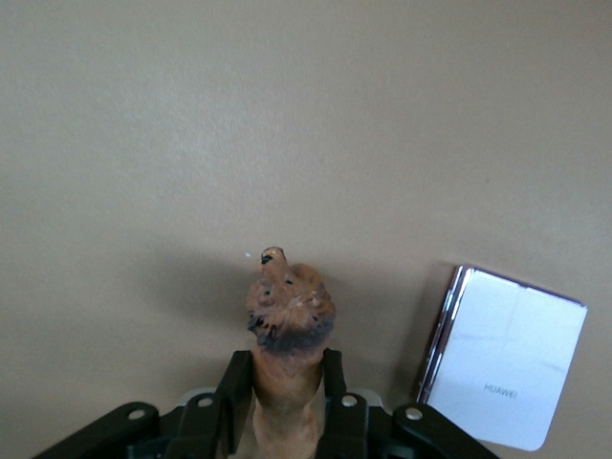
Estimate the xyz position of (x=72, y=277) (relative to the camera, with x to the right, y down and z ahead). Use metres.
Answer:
(-0.118, 0.022, 0.183)

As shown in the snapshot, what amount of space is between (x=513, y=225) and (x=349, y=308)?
10.1 centimetres

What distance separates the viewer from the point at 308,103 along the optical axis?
0.621 feet

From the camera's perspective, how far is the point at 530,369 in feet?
0.633

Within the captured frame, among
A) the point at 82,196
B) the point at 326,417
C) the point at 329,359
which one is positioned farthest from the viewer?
the point at 82,196

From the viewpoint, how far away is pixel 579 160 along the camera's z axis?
0.204 m

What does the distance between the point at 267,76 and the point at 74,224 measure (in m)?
0.121

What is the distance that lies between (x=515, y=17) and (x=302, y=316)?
0.644 ft

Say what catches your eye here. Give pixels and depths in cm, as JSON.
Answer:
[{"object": "lion statue", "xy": [287, 316], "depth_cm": 12.3}]

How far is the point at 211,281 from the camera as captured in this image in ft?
0.622

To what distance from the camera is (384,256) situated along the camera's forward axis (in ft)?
0.645

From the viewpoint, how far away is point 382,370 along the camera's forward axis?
0.200 meters

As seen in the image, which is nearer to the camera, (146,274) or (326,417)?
(326,417)

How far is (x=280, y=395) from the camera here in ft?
0.468

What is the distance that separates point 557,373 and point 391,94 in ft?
0.565

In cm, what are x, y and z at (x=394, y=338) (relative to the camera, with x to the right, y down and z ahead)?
(4.6, 5.7, 20.0)

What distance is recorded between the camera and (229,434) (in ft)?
0.412
